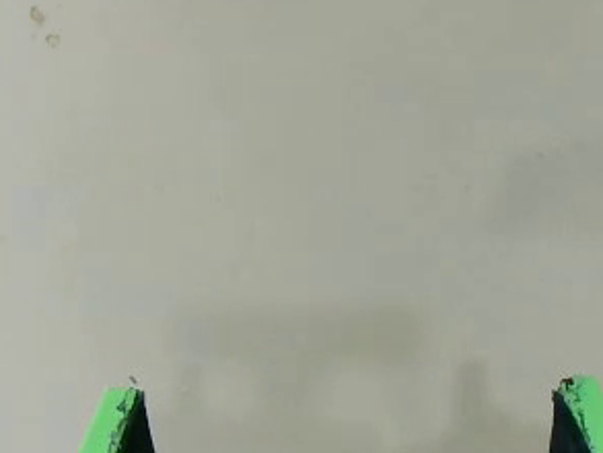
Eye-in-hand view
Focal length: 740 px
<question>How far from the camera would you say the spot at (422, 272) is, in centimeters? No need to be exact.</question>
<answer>25</answer>
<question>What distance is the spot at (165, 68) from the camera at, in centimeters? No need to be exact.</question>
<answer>27</answer>
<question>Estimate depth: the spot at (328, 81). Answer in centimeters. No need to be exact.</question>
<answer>26</answer>
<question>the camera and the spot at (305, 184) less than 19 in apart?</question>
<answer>Yes.</answer>
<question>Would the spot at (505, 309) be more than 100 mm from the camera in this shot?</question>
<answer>Yes.</answer>
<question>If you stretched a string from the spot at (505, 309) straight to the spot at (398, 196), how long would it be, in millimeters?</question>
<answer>54</answer>
